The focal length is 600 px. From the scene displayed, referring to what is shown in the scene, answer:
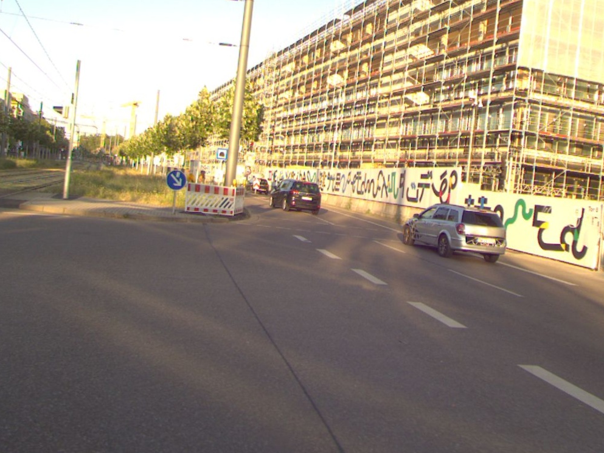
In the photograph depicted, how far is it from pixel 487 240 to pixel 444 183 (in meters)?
12.3

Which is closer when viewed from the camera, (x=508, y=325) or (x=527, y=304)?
(x=508, y=325)

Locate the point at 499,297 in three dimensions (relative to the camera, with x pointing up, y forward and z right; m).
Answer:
(-1.20, 10.46, 3.48)

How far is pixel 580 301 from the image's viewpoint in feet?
37.3

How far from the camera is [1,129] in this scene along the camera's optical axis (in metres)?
59.5

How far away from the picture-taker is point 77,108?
67.1ft

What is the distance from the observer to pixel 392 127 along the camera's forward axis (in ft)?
186

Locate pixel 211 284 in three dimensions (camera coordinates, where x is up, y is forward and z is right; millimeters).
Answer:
(-763, 8451, -1250)

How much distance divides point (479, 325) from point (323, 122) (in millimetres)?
62578

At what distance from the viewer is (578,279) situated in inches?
610

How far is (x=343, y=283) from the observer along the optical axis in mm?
10022

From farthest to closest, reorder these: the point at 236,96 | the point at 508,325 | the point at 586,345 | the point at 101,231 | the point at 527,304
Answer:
the point at 236,96, the point at 101,231, the point at 527,304, the point at 508,325, the point at 586,345

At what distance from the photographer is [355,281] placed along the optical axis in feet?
33.8

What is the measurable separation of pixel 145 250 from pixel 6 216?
4459 mm

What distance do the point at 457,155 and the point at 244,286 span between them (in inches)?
1580

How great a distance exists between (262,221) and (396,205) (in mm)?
14113

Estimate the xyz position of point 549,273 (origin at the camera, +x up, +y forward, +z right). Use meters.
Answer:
(-1.24, 16.34, 6.85)

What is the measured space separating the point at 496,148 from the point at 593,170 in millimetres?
7684

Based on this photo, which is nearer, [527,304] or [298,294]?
[298,294]

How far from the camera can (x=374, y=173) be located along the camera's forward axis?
38.6 metres

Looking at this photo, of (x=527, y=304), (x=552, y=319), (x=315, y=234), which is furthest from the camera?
(x=315, y=234)

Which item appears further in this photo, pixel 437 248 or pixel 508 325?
pixel 437 248

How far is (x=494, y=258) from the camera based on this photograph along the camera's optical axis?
55.6 feet
